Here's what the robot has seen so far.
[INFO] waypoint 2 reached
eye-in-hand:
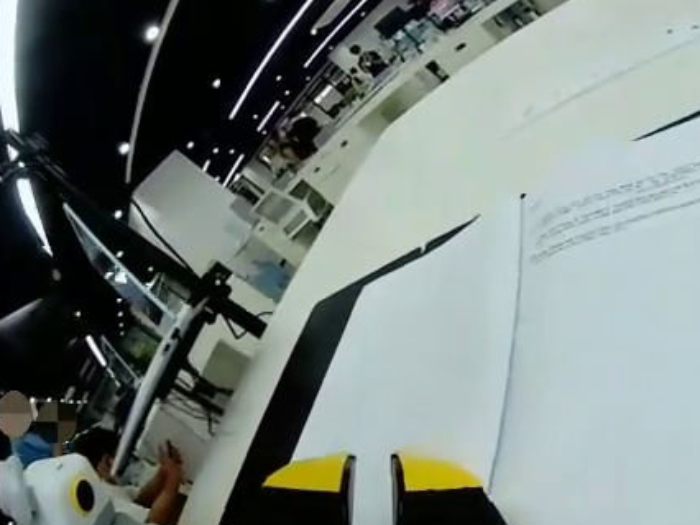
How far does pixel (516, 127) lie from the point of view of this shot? 31.1 centimeters
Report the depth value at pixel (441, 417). 15.2 centimeters
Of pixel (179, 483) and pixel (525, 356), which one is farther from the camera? pixel (179, 483)
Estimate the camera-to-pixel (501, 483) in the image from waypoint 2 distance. 10.1 centimeters
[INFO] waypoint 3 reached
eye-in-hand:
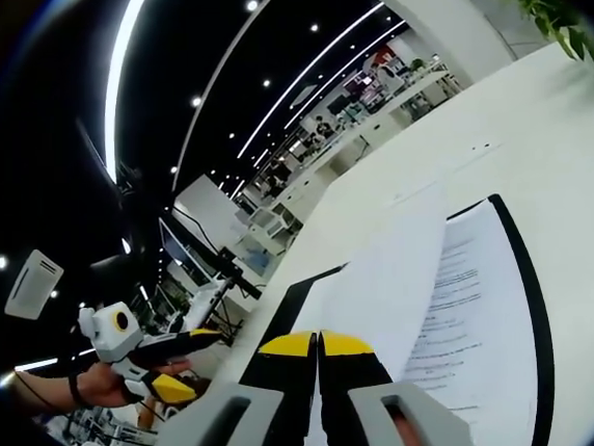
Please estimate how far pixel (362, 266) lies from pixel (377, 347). 16.3 centimeters
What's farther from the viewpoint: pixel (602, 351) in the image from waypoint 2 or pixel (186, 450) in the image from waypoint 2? pixel (186, 450) in the image from waypoint 2
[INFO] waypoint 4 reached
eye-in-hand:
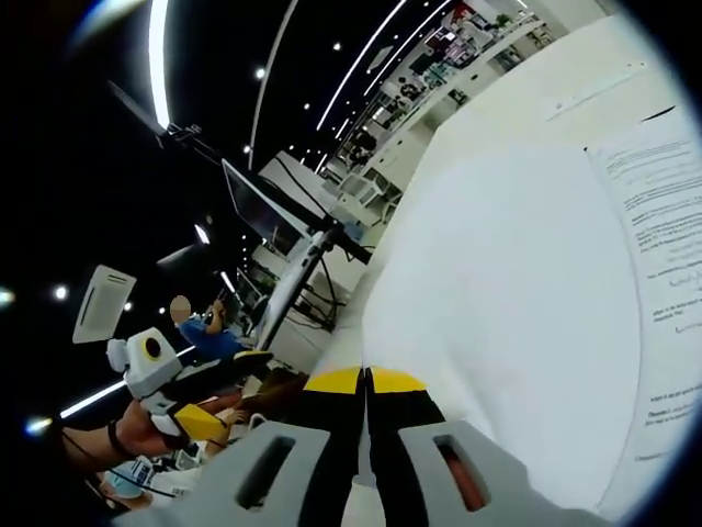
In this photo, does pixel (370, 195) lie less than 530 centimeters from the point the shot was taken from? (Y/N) Y
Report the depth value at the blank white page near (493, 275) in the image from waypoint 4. 18.7 centimeters
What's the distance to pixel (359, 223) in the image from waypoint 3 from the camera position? 50.4 centimeters
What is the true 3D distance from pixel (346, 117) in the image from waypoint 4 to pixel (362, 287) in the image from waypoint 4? 580.9 centimeters
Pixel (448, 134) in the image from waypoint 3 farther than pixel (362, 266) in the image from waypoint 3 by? 10.4 centimeters
